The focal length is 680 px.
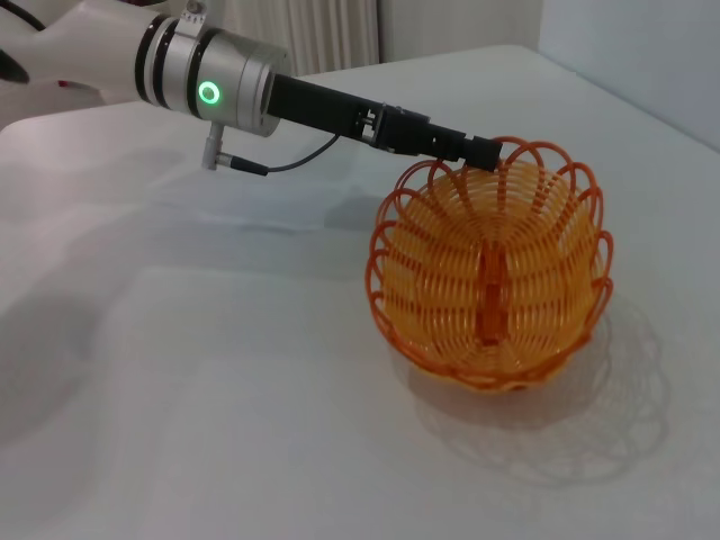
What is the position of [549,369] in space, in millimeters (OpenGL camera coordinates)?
(86, -46, -323)

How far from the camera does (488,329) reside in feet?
1.208

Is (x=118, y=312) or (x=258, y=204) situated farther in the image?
(x=258, y=204)

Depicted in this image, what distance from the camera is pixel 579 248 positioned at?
368mm

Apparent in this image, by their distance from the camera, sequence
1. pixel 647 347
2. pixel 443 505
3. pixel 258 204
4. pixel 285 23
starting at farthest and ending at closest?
pixel 285 23, pixel 258 204, pixel 647 347, pixel 443 505

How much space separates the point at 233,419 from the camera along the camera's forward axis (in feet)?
1.125

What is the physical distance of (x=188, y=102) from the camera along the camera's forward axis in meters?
0.387

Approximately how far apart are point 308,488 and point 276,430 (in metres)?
0.040

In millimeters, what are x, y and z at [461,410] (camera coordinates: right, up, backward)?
(47, -69, -339)

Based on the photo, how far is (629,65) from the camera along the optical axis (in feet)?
2.124

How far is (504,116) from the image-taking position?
0.646m

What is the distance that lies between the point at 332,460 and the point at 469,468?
2.48 inches

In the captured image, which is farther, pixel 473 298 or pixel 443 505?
pixel 473 298

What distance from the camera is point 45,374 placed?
1.246ft

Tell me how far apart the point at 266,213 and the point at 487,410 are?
0.253 metres

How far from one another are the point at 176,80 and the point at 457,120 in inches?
12.88

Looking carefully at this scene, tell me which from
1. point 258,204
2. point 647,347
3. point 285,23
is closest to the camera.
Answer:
point 647,347

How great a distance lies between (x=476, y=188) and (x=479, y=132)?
0.235 meters

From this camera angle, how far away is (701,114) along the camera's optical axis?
1.877 feet

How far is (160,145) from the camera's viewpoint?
636 millimetres

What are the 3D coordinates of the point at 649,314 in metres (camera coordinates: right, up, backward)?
(0.161, -0.025, -0.392)

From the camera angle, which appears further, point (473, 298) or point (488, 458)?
point (473, 298)

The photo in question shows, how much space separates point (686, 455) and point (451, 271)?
149mm
